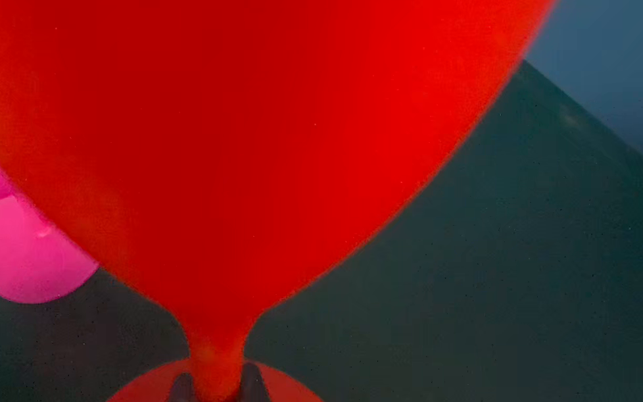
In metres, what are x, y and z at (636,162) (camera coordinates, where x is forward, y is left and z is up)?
(0.357, -0.199, 0.028)

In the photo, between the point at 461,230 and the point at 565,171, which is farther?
the point at 565,171

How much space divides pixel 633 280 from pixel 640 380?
54mm

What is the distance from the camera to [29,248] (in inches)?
8.35

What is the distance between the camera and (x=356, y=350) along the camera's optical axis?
0.793 ft

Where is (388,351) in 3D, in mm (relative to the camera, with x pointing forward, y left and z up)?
(247, -29, -67)

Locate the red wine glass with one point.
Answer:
(220,15)

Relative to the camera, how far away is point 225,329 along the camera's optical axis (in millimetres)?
81

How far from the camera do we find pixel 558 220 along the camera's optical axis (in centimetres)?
31.5

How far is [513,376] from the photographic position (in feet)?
0.85

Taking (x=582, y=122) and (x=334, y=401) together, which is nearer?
(x=334, y=401)

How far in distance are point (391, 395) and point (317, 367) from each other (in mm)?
35

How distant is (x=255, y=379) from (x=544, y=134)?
31.4 cm

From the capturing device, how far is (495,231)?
29.9cm

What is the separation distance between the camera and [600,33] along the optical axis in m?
0.41

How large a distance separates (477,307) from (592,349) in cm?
5.6

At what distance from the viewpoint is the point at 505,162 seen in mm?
328

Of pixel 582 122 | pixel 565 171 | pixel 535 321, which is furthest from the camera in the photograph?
pixel 582 122
